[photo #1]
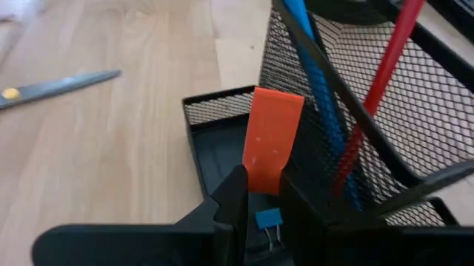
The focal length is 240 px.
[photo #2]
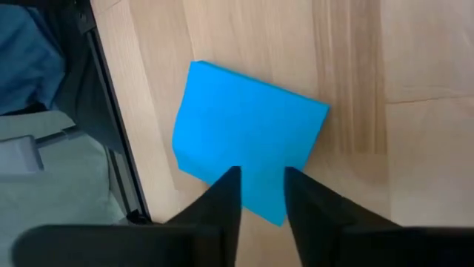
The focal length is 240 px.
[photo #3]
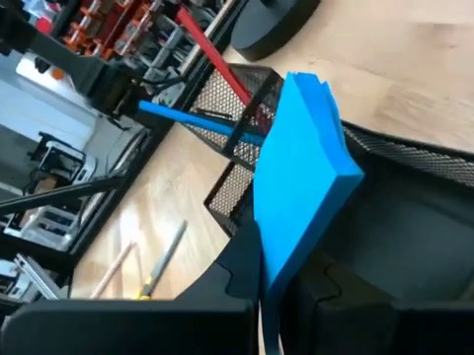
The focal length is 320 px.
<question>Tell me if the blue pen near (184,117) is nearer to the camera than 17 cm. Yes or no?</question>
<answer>no</answer>
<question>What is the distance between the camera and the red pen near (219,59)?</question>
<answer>about 21.6 cm</answer>
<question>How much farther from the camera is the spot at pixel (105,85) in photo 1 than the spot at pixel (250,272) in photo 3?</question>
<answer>13.7 cm</answer>
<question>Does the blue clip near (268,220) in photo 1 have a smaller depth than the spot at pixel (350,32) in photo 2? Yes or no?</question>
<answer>no</answer>
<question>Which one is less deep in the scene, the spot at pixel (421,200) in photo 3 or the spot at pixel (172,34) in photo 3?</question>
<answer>the spot at pixel (421,200) in photo 3</answer>
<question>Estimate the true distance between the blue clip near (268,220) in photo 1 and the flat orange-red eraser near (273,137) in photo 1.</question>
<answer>about 7.1 cm</answer>
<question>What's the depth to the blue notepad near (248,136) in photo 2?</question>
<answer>about 12.2 cm</answer>
